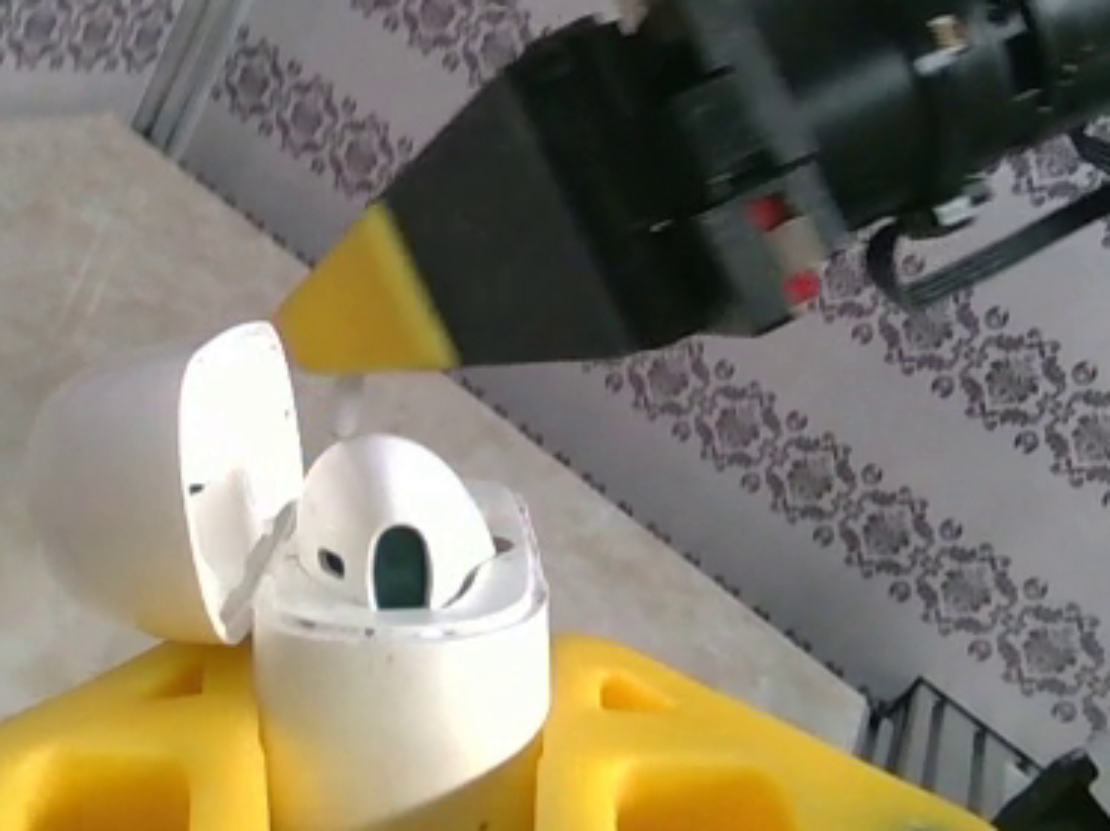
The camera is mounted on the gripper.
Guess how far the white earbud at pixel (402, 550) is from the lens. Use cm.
7.6 centimeters
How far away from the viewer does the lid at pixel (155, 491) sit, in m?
0.078 meters
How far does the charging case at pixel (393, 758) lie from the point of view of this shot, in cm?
7.1 centimeters
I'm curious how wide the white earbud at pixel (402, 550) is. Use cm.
1.3 centimeters
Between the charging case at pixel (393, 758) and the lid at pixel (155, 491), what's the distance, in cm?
2.3 centimeters
